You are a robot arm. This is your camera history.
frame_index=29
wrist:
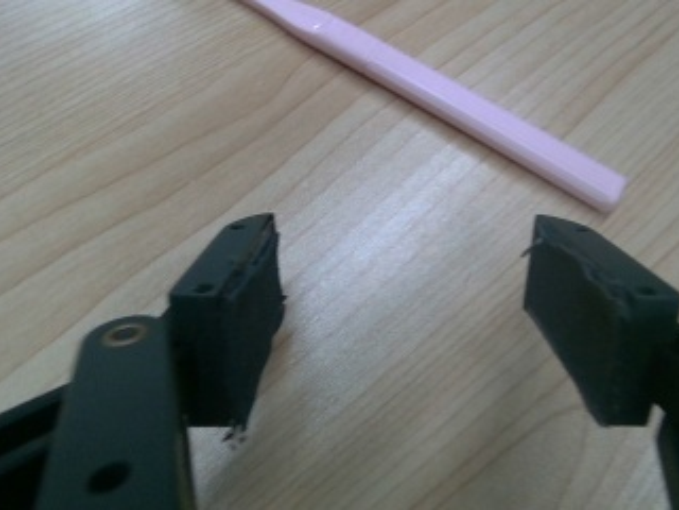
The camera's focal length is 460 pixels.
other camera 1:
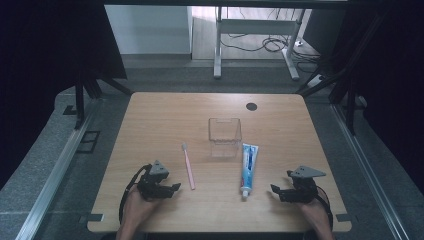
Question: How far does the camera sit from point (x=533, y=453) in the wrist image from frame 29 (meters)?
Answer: 0.104 metres

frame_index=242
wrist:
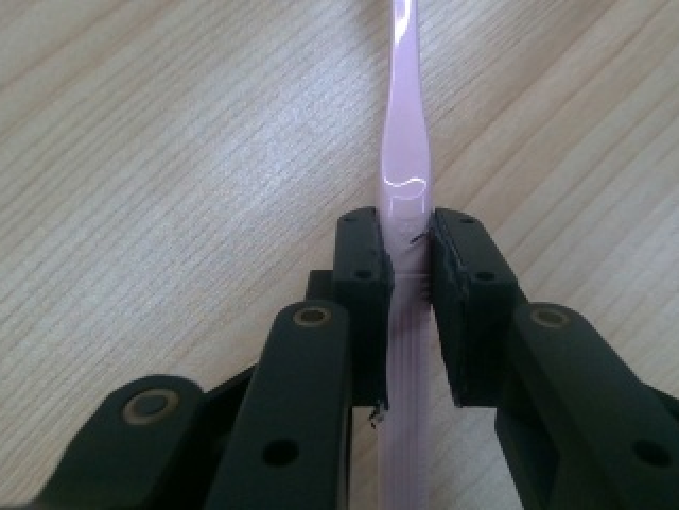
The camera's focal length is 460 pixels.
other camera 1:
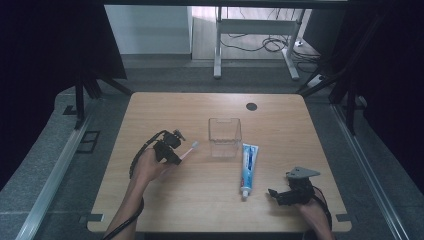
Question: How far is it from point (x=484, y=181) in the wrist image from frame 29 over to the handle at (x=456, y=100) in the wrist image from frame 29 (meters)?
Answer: 0.028 metres

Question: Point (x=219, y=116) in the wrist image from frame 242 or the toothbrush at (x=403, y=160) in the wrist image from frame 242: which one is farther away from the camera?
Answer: point (x=219, y=116) in the wrist image from frame 242

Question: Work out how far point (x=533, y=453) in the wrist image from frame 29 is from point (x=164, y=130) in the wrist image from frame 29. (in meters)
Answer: 0.132 metres

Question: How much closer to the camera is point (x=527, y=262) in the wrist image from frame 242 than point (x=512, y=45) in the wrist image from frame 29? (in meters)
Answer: 0.022 metres

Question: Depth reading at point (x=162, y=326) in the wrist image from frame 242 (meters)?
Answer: 0.133 metres

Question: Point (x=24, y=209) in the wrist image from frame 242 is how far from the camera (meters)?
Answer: 0.131 metres

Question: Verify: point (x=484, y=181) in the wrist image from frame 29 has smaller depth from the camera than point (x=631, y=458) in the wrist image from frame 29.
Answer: no

